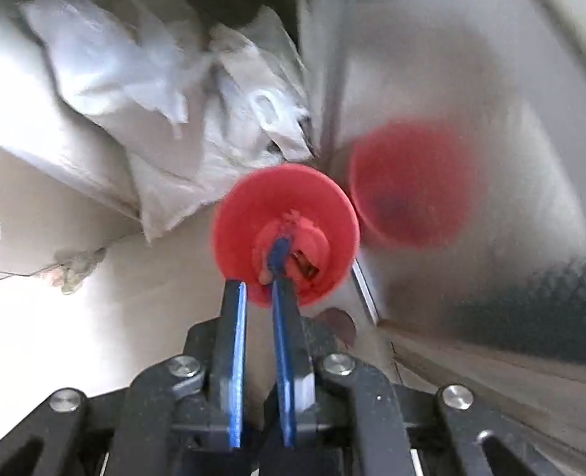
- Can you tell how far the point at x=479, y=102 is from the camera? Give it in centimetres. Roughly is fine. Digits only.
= 16
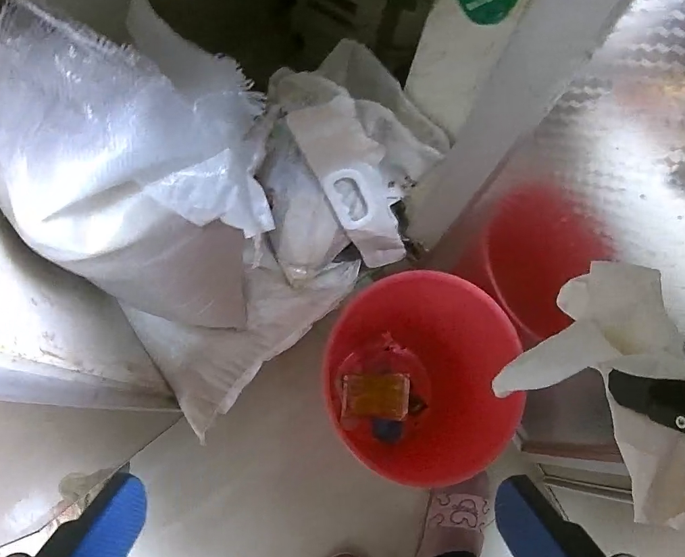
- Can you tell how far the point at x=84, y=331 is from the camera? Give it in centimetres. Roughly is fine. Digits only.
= 29
